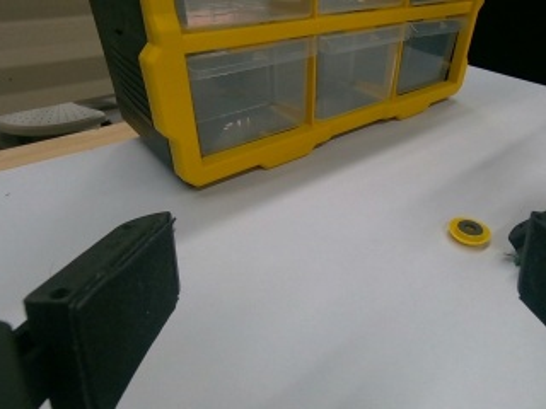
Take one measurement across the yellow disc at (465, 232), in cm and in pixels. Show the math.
Actual size ≈ 2.9 cm
Edge pixels: (449, 232), (490, 232)
Apparent size = 490 − 449 = 41 px
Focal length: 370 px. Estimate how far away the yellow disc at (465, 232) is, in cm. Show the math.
Depth = focal length × actual size ÷ apparent size = 370 × 2.9 ÷ 41 = 26.2 cm
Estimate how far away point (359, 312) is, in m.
0.21
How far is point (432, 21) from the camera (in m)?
0.40
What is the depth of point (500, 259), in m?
0.25
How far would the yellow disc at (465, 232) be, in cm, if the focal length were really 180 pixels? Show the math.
Depth = focal length × actual size ÷ apparent size = 180 × 2.9 ÷ 41 = 12.7 cm
